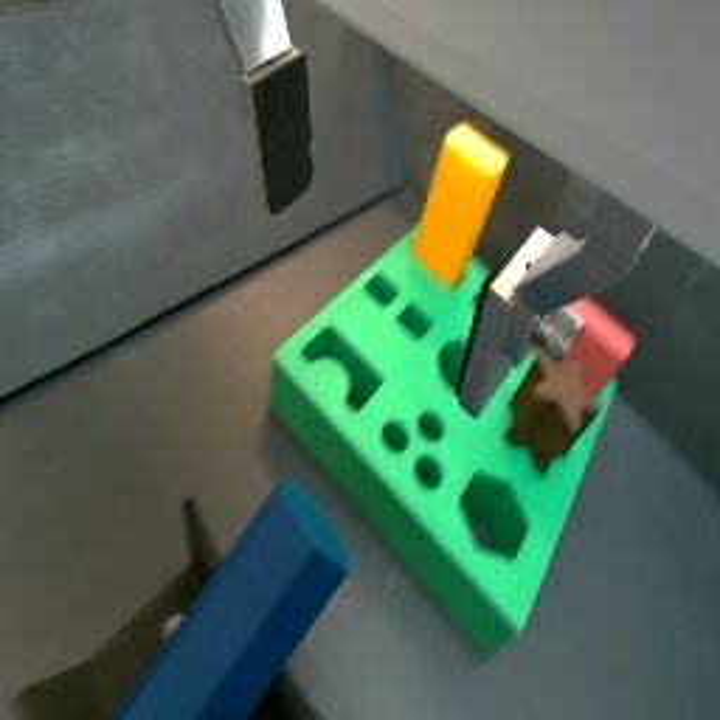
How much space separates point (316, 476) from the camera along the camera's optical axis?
35.9 centimetres

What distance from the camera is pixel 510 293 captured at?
111 mm

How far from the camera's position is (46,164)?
0.35m

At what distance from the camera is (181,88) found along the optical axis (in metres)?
0.41

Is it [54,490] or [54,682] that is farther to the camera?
[54,490]

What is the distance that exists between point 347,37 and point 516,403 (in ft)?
1.30

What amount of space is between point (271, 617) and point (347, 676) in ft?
0.41

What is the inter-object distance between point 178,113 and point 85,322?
16.9 cm

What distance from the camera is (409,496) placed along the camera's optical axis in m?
0.31

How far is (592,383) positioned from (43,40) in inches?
19.83

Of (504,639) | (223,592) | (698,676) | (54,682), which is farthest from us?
(698,676)

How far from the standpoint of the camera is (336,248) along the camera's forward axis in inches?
19.89

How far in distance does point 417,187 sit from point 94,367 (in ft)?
1.37

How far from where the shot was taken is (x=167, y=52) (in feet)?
1.33

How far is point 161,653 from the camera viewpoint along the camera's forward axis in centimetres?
21.3

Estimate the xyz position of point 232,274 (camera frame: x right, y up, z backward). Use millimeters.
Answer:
(-120, 64, -440)

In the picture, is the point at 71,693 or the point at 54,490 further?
the point at 54,490

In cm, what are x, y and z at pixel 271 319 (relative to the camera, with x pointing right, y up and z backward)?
(-7.9, 3.0, -43.2)

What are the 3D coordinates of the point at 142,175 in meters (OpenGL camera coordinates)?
(-0.188, 0.124, -0.390)

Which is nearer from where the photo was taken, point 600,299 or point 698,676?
point 698,676

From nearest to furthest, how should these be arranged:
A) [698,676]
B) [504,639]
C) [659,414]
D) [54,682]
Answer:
[54,682], [504,639], [698,676], [659,414]

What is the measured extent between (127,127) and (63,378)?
172 millimetres

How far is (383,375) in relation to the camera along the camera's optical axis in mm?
361
